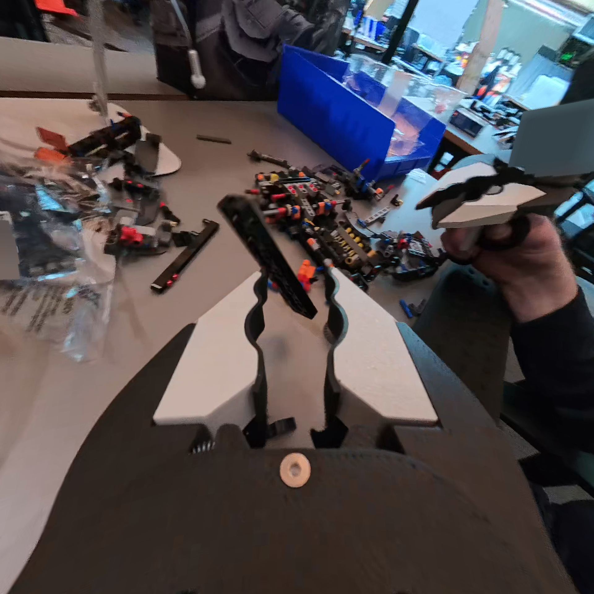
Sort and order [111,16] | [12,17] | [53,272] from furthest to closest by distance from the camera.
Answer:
[111,16] > [12,17] > [53,272]

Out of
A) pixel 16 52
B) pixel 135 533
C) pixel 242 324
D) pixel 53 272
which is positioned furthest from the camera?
pixel 16 52

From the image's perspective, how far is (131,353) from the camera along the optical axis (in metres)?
0.172

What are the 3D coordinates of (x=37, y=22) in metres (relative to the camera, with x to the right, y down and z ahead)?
(-1.229, -1.301, 1.181)

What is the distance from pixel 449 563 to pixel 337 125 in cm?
53.4

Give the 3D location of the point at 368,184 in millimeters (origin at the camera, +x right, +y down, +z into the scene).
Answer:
(115, -182, 403)

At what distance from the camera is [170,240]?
0.238 m

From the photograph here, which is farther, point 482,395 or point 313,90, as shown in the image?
point 313,90

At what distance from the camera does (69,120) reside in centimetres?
28.8

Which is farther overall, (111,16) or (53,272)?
(111,16)

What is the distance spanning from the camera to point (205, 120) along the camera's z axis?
1.331 feet

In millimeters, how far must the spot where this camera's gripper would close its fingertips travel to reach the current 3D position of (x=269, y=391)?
96

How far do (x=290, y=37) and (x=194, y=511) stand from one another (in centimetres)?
70.4

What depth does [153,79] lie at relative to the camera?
43.0 centimetres

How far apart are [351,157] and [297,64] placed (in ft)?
0.627

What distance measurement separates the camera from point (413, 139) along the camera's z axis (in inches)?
19.66

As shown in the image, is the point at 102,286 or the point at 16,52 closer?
the point at 102,286

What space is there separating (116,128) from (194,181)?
8.9cm

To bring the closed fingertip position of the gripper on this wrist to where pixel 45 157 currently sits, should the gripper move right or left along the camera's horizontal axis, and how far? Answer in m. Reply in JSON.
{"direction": "left", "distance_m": 0.230}

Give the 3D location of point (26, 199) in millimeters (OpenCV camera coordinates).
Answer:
(-179, -64, 164)

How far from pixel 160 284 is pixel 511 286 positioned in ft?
1.275

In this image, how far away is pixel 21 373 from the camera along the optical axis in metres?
0.147

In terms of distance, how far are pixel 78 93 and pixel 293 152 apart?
1.005ft

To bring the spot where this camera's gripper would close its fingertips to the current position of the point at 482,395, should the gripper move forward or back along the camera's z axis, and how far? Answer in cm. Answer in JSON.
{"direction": "forward", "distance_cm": 7.5}

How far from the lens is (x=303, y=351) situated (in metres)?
0.217

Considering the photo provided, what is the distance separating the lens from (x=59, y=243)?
17.0cm

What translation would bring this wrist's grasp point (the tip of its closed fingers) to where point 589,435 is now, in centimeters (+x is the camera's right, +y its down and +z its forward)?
(39.5, 20.3, 18.5)
